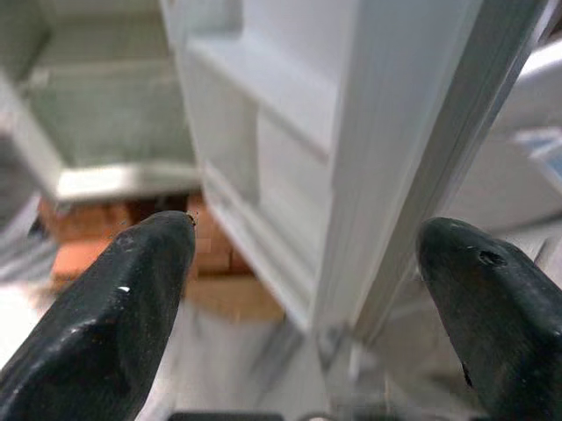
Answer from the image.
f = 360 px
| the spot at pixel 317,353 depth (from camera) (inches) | 32.2 |
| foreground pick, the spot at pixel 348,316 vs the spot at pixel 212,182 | spot at pixel 348,316 |
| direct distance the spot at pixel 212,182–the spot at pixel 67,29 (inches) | 20.8 |
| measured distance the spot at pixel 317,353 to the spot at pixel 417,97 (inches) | 27.6 |
